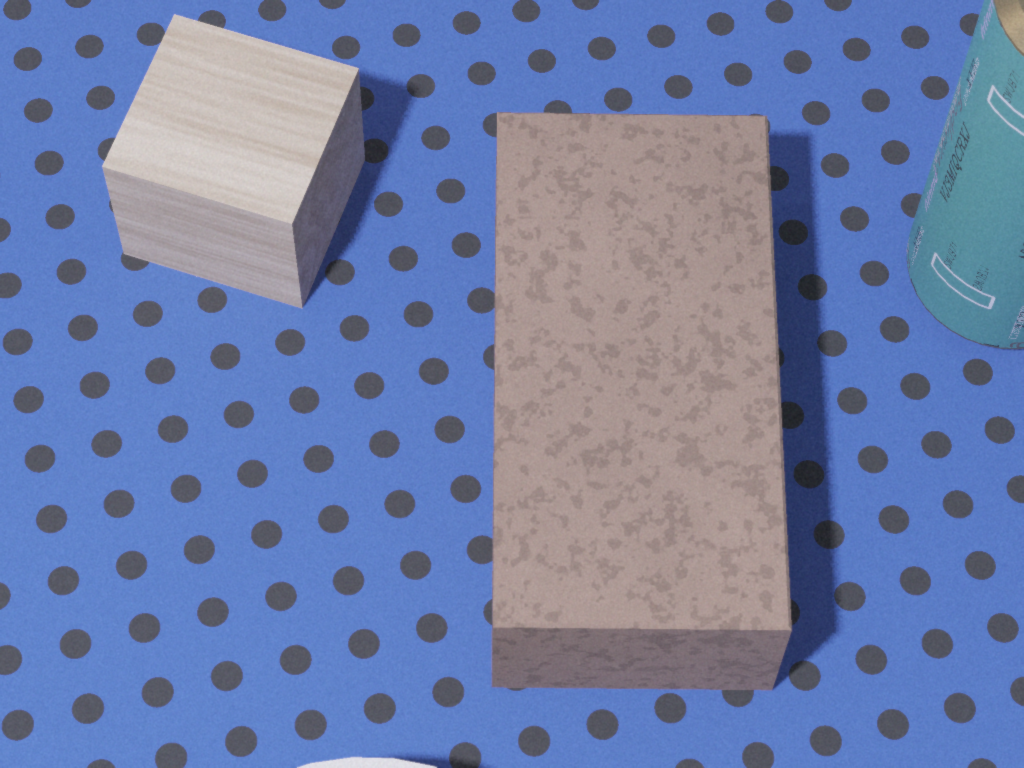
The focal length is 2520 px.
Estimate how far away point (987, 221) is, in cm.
62.7
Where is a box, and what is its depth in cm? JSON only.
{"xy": [636, 405], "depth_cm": 62.2}
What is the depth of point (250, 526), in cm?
65.4
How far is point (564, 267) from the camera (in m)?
0.639
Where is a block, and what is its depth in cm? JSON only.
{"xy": [236, 160], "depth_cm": 64.9}
